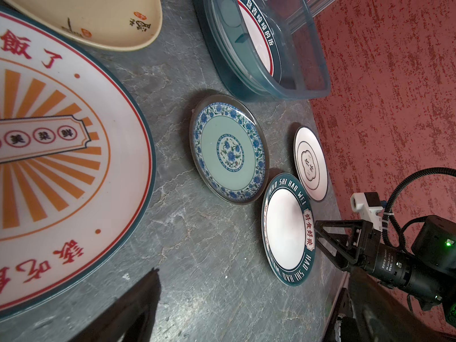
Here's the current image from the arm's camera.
Check whether the plastic bin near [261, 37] sits less than 0.7m away from the jaw tips. Answer yes or no.
Answer: yes
The small teal patterned plate near [229, 148] — how far ahead of the fingertips along the approach axis?
Answer: 0.208m
For the teal-rimmed plate near [286, 216], what's the left/right correction for the gripper?
Answer: right: 0.064m
sideways offset the small teal patterned plate near [229, 148] vs gripper
Answer: left: 0.035m
What's the remaining forward stroke to the teal-rimmed plate near [286, 216]?
Answer: 0.229m
